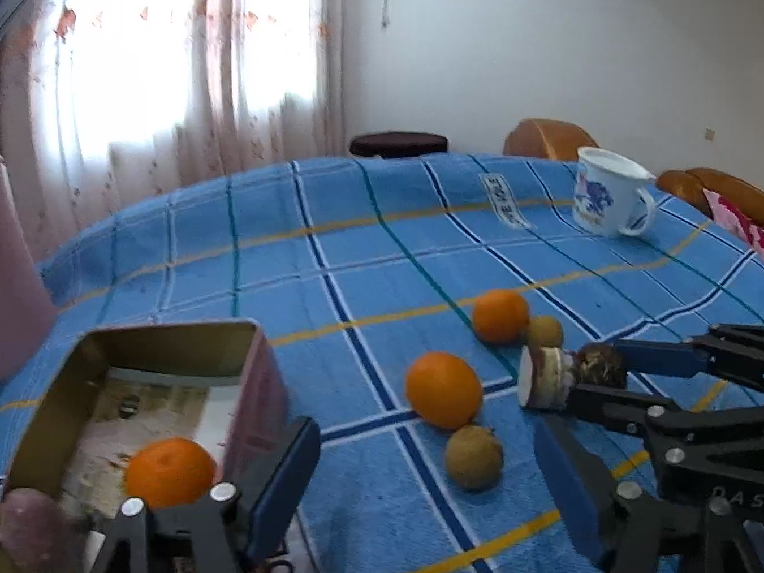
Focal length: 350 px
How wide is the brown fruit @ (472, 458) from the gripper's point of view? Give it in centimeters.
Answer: 2.5 centimeters.
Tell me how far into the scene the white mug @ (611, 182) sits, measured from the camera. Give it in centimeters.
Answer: 33.4 centimeters.
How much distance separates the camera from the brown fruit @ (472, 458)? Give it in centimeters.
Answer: 13.6 centimeters.
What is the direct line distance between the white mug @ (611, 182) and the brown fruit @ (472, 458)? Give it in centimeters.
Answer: 35.8 centimeters.
